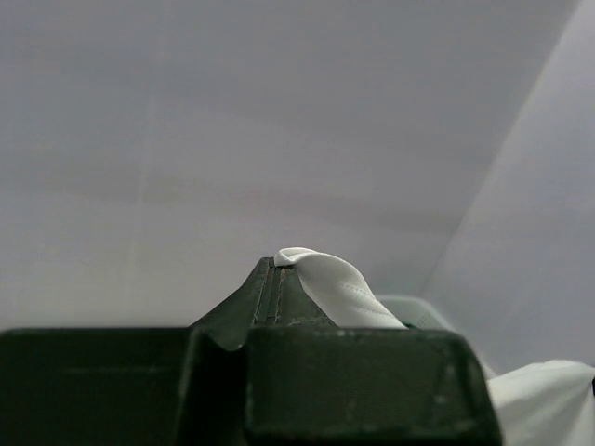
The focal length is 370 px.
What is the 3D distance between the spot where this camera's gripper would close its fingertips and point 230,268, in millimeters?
673

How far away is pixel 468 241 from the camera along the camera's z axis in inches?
38.80

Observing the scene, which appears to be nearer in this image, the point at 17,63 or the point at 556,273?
the point at 17,63

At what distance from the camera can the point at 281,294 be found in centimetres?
10.3

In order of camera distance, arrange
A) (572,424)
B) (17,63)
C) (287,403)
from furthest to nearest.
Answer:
(17,63) > (572,424) > (287,403)

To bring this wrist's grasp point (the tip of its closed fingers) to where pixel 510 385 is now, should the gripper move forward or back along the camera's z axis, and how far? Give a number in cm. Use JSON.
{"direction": "forward", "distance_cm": 17.2}

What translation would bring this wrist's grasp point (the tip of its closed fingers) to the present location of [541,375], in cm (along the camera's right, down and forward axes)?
(24.0, 12.3, 18.7)

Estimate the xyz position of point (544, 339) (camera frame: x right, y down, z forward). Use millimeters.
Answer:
(558, 249, 793)

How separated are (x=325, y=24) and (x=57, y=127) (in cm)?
46.6

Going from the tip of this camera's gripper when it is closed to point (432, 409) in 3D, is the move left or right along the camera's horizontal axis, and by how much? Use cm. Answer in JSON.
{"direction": "right", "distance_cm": 1.7}

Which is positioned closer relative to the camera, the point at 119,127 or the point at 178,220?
the point at 119,127

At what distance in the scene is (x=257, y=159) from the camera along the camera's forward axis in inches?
27.55

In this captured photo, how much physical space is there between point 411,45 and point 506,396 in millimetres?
629

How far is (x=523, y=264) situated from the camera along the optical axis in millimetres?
849

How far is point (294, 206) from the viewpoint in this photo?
2.585ft

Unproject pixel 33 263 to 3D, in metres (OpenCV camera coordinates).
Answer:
(-0.455, 0.065, 0.641)

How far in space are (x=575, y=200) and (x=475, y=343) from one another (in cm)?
41.4

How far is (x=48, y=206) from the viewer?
60.4 centimetres

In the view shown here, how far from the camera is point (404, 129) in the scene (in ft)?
2.59

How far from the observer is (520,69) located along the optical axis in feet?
2.68

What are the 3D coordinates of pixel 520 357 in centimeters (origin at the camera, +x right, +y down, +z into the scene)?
(53.0, 30.2, 83.2)

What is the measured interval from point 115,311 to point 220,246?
25.5 cm

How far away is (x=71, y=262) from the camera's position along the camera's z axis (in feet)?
2.18

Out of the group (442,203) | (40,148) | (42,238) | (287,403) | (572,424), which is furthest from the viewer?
(442,203)

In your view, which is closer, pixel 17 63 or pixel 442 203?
pixel 17 63

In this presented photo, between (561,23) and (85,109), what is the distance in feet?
3.21

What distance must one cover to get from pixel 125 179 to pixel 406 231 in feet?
2.23
